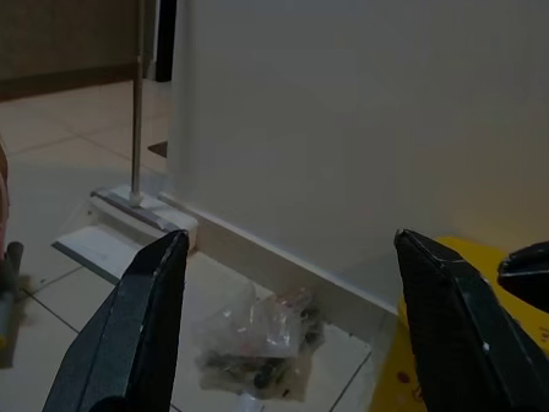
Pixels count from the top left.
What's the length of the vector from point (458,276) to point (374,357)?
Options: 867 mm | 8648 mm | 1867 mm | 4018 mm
867 mm

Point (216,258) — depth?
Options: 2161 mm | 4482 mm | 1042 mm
1042 mm

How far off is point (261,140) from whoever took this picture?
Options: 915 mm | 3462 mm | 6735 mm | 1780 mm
915 mm

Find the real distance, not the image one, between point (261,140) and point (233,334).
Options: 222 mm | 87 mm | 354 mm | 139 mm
354 mm

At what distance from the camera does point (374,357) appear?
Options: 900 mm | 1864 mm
900 mm

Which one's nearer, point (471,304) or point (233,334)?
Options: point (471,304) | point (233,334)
point (471,304)

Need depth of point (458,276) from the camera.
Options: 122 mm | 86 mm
86 mm

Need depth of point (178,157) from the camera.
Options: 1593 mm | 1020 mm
1020 mm

